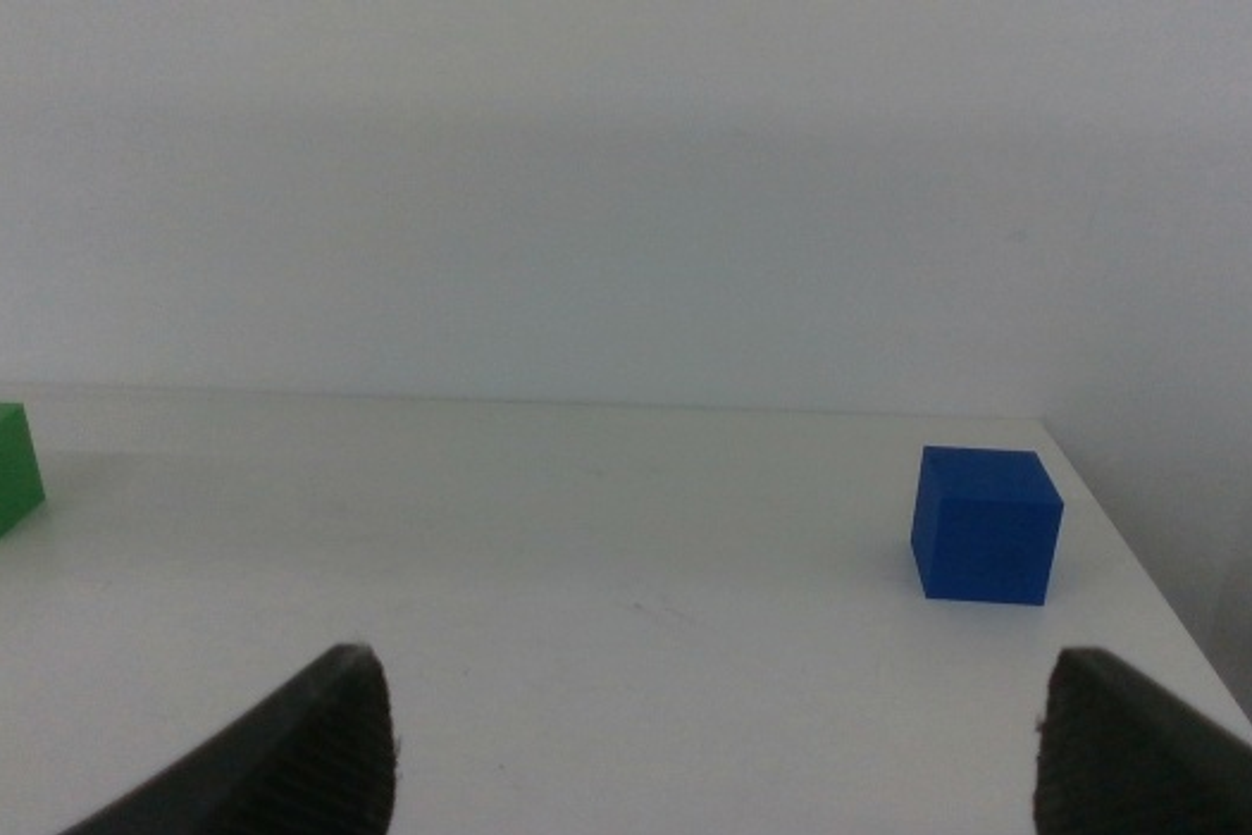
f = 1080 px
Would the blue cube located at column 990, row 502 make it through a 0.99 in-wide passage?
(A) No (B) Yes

(A)

